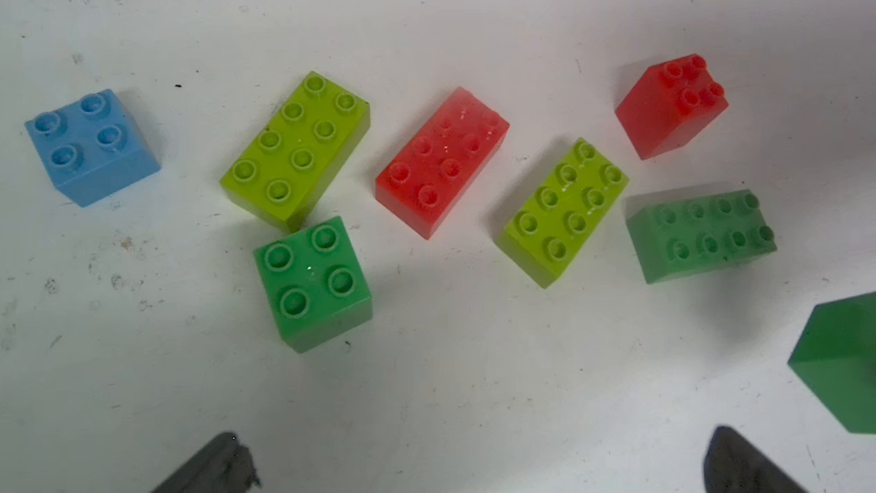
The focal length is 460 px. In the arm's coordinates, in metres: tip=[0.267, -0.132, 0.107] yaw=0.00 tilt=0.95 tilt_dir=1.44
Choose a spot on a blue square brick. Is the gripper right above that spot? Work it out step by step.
Blue square brick: at (93, 148)
Going straight down, the gripper lands at: (434, 447)
Error right in the image ≈ -0.140 m
Error up in the image ≈ 0.099 m
Image right, in the arm's axes = (cos(yaw), sin(yaw)) = (cos(0.00), sin(0.00)) = (1.000, 0.000)
Image up, in the arm's axes = (-sin(yaw), cos(yaw)) = (0.000, 1.000)
Move = error right * image right + error up * image up = -0.140 * (1.000, 0.000) + 0.099 * (0.000, 1.000) = (-0.140, 0.099) m
New position = tip + move = (0.267, -0.132) + (-0.140, 0.099) = (0.127, -0.033) m
Distance to move = sqrt((-0.140)^2 + 0.099^2) = 0.171 m
Lined up (within 0.02 m)? 0.171 >= 0.02, so no
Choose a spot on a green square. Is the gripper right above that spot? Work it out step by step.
Green square: at (312, 281)
Going straight down, the gripper lands at: (434, 447)
Error right in the image ≈ -0.048 m
Error up in the image ≈ 0.048 m
Image right, in the arm's axes = (cos(yaw), sin(yaw)) = (cos(0.00), sin(0.00)) = (1.000, 0.000)
Image up, in the arm's axes = (-sin(yaw), cos(yaw)) = (0.000, 1.000)
Move = error right * image right + error up * image up = -0.048 * (1.000, 0.000) + 0.048 * (0.000, 1.000) = (-0.048, 0.048) m
New position = tip + move = (0.267, -0.132) + (-0.048, 0.048) = (0.219, -0.084) m
Distance to move = sqrt((-0.048)^2 + 0.048^2) = 0.068 m
Lined up (within 0.02 m)? 0.068 >= 0.02, so no
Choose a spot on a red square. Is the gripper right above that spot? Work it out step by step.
Red square: at (671, 107)
Going straight down, the gripper lands at: (434, 447)
Error right in the image ≈ 0.108 m
Error up in the image ≈ 0.139 m
Image right, in the arm's axes = (cos(yaw), sin(yaw)) = (cos(0.00), sin(0.00)) = (1.000, 0.000)
Image up, in the arm's axes = (-sin(yaw), cos(yaw)) = (0.000, 1.000)
Move = error right * image right + error up * image up = 0.108 * (1.000, 0.000) + 0.139 * (0.000, 1.000) = (0.108, 0.139) m
New position = tip + move = (0.267, -0.132) + (0.108, 0.139) = (0.375, 0.007) m
Distance to move = sqrt(0.108^2 + 0.139^2) = 0.176 m
Lined up (within 0.02 m)? 0.176 >= 0.02, so no
